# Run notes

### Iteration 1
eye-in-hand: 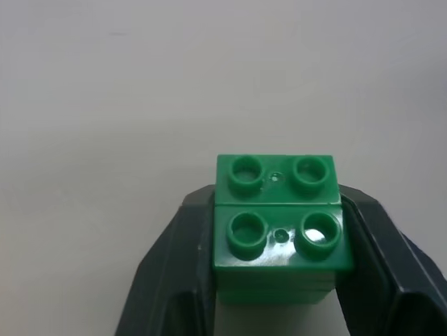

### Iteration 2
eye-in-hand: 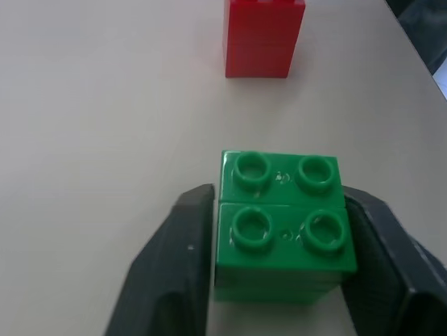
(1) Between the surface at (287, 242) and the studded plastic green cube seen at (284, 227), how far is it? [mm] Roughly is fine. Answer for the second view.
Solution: 4 millimeters
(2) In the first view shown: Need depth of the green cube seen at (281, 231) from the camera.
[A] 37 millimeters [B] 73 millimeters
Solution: B
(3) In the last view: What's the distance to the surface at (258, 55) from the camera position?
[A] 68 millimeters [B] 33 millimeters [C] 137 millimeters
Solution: C
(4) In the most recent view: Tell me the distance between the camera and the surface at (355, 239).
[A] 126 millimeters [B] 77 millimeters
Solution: B
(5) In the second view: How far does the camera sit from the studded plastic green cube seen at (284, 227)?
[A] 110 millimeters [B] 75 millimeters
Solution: B
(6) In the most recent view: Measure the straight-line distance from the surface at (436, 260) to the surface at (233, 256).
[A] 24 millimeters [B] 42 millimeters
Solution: B
